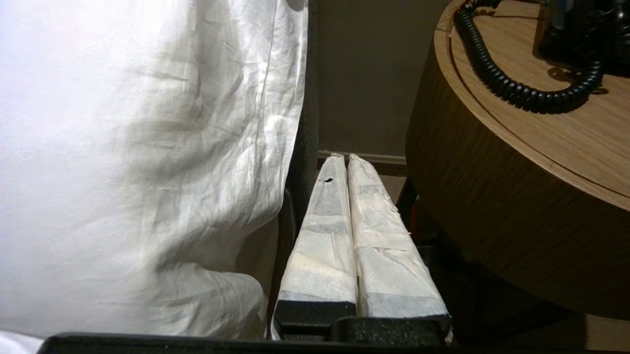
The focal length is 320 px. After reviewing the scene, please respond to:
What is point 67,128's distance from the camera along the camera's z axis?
173 mm

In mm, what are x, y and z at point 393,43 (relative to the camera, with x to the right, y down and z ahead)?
(156, -271, 638)

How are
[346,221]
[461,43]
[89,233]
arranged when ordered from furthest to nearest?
[461,43] → [89,233] → [346,221]

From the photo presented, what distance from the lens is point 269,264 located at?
0.427m

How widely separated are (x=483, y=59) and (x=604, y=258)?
7.60 inches

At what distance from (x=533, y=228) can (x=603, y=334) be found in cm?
69.6

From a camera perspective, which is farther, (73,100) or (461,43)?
(461,43)

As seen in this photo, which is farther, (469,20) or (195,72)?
(469,20)

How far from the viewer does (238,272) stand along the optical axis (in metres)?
0.295

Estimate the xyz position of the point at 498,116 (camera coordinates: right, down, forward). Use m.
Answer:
(0.156, -0.053, 0.270)

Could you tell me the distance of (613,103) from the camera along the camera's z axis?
0.285m

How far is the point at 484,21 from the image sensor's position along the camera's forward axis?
355 millimetres

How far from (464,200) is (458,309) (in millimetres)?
543

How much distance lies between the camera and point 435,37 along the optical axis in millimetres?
334

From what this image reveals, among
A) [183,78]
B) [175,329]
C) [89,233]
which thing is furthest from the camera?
[183,78]

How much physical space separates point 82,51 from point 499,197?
1.074ft

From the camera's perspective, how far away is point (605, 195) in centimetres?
21.7

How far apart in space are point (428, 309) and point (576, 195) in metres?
0.225

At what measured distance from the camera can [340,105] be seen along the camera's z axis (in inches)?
31.27

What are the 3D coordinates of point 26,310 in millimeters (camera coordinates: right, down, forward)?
(-149, 68, 164)

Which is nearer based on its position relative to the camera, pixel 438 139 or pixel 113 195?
pixel 113 195

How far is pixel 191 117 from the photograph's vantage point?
216mm

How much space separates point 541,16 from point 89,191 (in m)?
0.466
